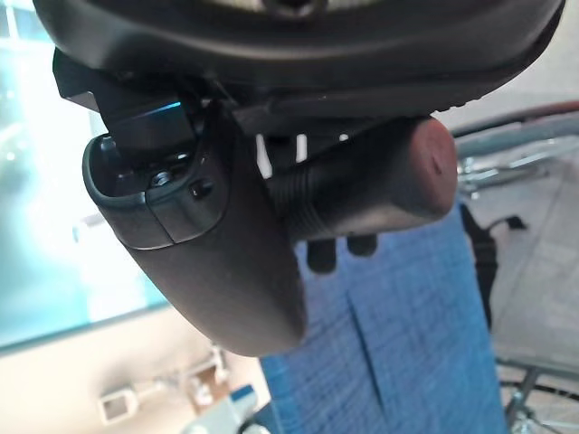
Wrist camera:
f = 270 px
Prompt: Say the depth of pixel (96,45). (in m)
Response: Roughly 0.044 metres.

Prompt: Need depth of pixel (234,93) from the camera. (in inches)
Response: Roughly 2.8 inches.

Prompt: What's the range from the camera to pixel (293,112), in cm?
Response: Roughly 7.1 centimetres.

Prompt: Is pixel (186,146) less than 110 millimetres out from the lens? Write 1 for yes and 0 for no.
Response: 1

